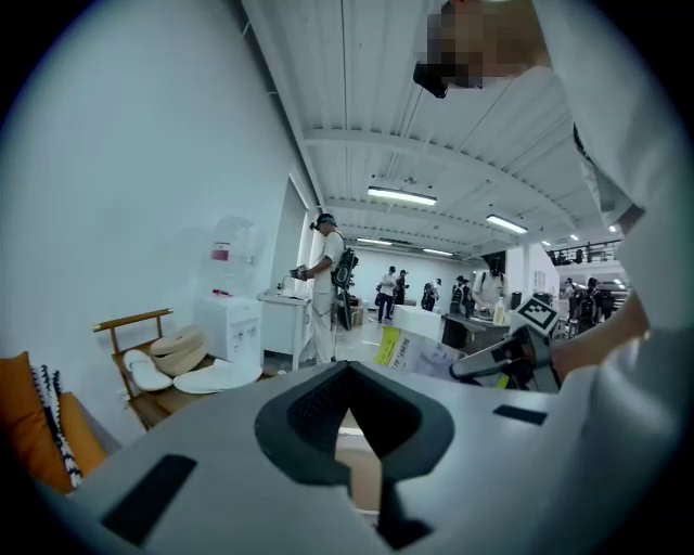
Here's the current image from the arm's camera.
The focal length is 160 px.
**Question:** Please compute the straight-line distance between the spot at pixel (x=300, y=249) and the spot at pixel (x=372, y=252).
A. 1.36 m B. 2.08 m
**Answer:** B

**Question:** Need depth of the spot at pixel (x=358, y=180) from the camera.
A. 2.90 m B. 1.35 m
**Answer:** A

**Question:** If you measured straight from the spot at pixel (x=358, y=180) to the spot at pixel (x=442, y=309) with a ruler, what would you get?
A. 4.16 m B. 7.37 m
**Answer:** A

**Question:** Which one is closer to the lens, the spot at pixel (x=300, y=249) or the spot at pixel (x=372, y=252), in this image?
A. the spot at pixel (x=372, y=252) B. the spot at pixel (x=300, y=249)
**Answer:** B

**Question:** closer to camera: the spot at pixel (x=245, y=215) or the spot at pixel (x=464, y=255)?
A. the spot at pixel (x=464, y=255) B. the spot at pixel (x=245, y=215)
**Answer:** B

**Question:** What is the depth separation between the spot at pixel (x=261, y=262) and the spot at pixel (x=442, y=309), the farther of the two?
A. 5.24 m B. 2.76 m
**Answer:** B

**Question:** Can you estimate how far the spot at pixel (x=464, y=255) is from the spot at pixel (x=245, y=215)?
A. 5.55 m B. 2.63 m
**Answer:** A

